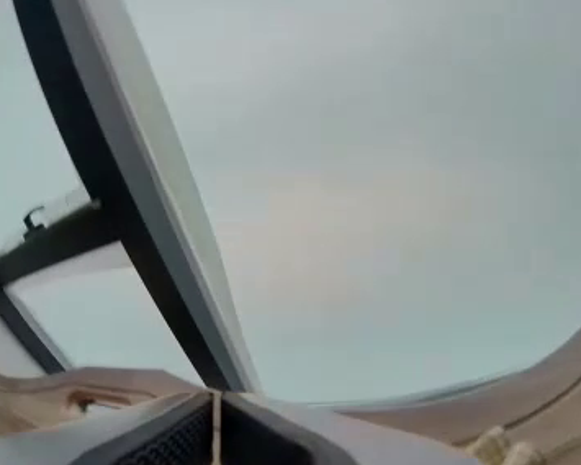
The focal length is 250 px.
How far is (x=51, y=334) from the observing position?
65.7 centimetres

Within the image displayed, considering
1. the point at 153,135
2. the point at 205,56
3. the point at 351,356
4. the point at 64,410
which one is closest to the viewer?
the point at 64,410

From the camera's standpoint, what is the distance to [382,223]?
0.48 m

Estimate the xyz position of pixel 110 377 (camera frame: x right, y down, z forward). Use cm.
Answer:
(-21.8, 18.2, 21.7)

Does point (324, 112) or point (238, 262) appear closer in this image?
point (324, 112)

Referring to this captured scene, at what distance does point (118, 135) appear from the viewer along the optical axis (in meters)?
0.35

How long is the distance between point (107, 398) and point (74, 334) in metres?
0.77

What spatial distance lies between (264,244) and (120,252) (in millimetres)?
343

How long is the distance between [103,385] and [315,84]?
21.41 inches

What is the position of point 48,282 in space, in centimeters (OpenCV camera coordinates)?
(-78.1, 14.3, 53.7)

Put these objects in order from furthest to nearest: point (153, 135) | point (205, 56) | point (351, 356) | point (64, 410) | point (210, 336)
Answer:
point (351, 356) → point (210, 336) → point (153, 135) → point (205, 56) → point (64, 410)

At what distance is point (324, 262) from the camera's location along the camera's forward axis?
1.703 feet

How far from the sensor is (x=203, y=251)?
52.0 cm

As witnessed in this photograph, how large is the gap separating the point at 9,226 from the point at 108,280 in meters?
0.49

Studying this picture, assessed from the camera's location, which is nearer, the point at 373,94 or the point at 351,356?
the point at 373,94

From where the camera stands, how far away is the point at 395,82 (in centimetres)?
39.0

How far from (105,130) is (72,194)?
284 mm

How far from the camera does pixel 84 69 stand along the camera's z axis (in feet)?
0.94

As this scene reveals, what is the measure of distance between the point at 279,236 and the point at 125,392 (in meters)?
0.38

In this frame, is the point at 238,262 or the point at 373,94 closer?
the point at 373,94

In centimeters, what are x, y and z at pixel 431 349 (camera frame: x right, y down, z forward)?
(38.4, 28.7, 59.5)

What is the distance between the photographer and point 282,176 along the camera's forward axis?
1.496ft

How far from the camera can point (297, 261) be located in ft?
1.71
